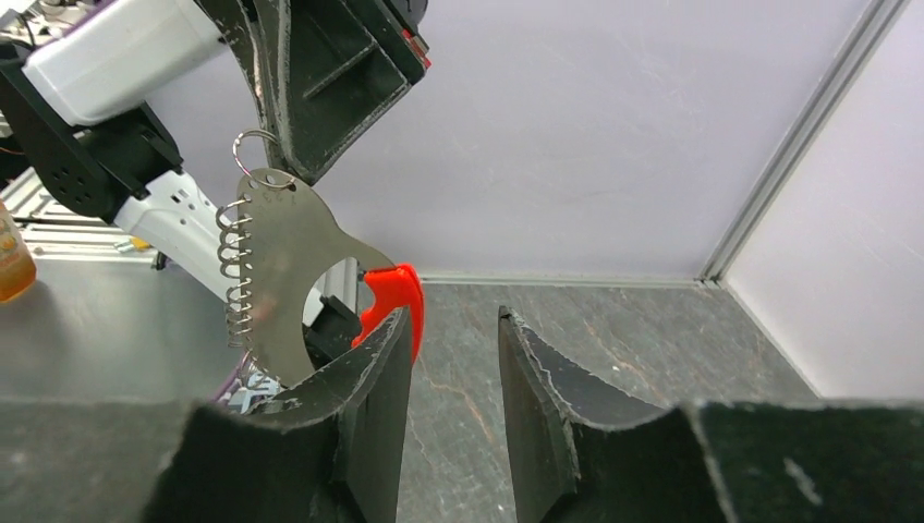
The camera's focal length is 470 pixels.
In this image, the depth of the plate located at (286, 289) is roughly 17.4 centimetres.
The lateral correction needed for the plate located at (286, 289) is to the left.
